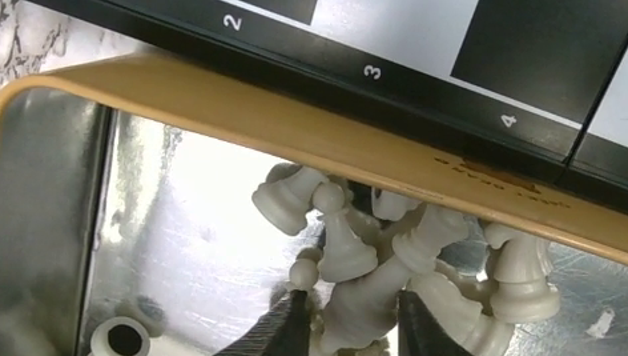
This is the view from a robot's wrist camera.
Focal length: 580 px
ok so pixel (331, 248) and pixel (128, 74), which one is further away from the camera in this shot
The more distant is pixel (331, 248).
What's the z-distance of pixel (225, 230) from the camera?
15.9 cm from the camera.
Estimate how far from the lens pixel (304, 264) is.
Pixel (304, 264) sits about 15.5 cm away.
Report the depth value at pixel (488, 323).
I'd estimate 14.6 cm.
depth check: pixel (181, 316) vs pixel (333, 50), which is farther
Pixel (181, 316), I'd say.
